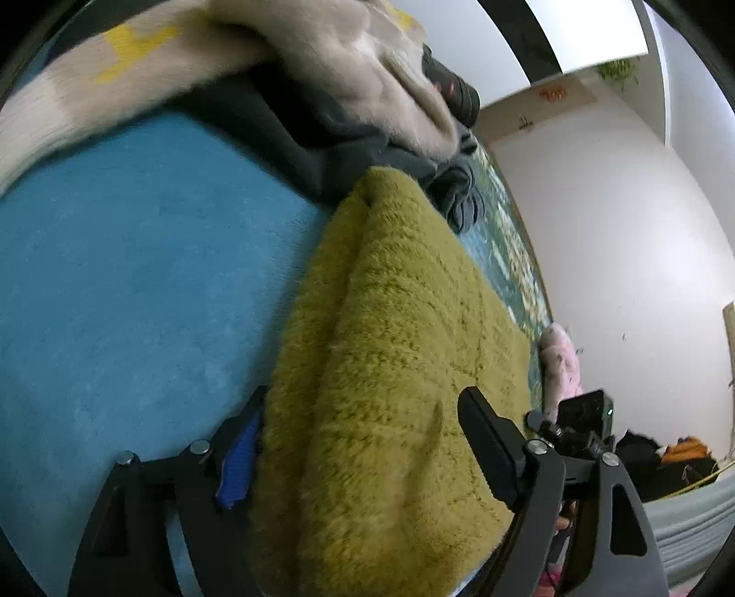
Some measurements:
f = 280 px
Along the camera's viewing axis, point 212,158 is 119 mm out.
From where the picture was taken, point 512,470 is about 68 mm away.
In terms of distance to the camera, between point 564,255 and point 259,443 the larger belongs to point 564,255.
